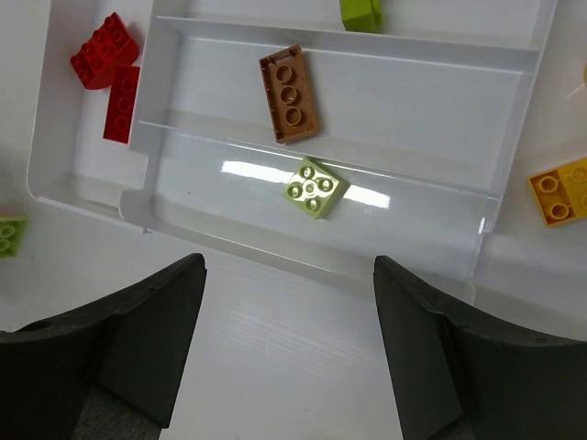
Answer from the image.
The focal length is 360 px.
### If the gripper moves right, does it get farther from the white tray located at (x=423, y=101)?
No

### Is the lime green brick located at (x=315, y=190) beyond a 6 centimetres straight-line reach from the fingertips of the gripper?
Yes

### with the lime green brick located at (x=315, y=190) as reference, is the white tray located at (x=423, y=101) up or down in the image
Up

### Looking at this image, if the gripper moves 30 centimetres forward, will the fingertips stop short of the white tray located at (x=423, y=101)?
No

